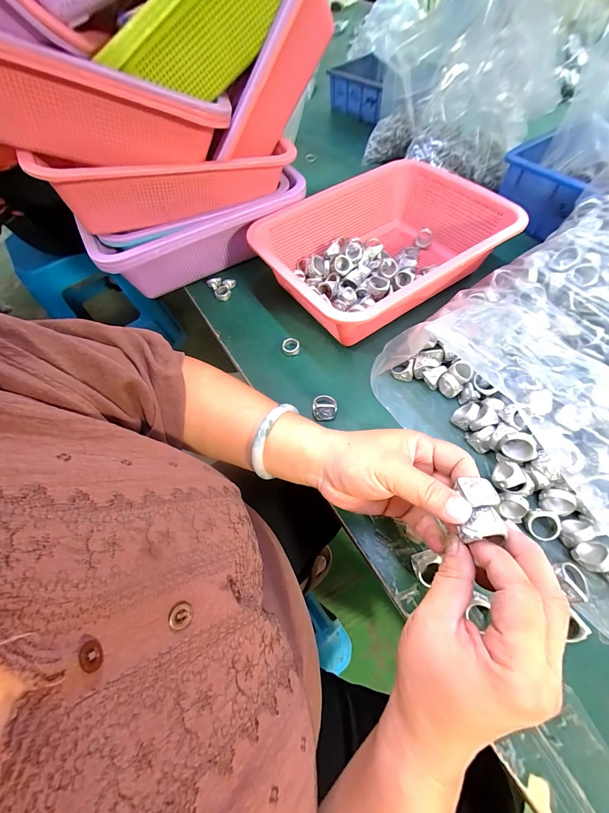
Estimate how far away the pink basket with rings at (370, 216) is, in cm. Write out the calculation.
Edges: (301, 306), (491, 191)
Actual size: about 29.9 cm
Size in pixels = sqrt((491 - 301)^2 + (306 - 191)^2) = 222 px
Focal length: about 310 px
Depth = focal length * actual size / size in pixels = 310 * 29.9 / 222 = 41.8 cm
